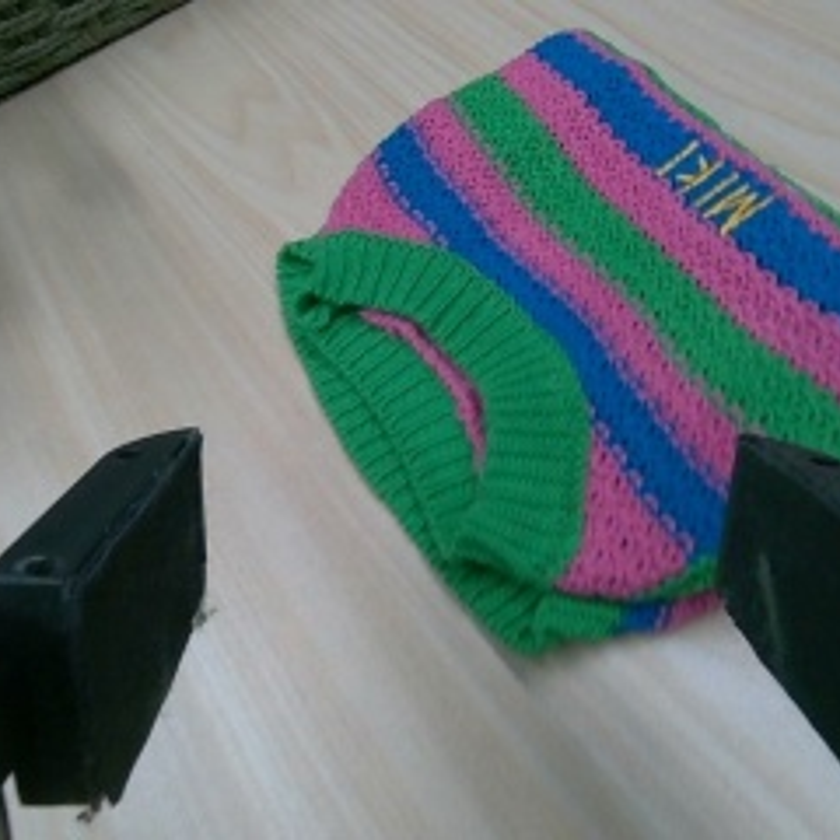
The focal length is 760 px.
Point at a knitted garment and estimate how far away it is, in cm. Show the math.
Pixel: (582, 302)
Edge pixels: (397, 513), (807, 196)
Span in pixels = √((807 - 397)² + (513 - 196)²) = 518 px
True span ≈ 12.7 cm
Depth = focal length · true span / span in pixels = 760 · 12.7 / 518 = 18.6 cm
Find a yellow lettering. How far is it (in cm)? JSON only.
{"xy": [740, 201], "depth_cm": 19.0}
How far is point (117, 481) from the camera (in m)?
0.08
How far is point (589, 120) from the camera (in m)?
0.22
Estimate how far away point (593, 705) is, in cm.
16.0
